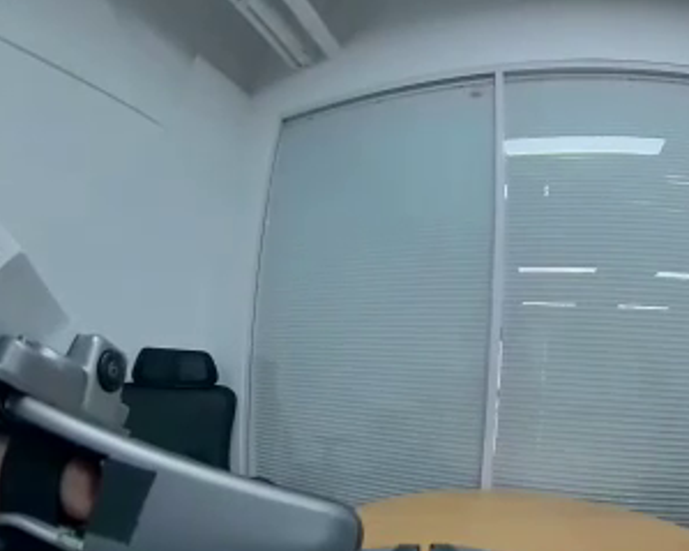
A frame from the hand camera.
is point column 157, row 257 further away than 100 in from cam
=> no
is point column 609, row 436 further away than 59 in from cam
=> no
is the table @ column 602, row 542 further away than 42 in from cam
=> no
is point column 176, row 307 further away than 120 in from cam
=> no
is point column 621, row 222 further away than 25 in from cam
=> yes
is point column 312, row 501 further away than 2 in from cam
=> yes
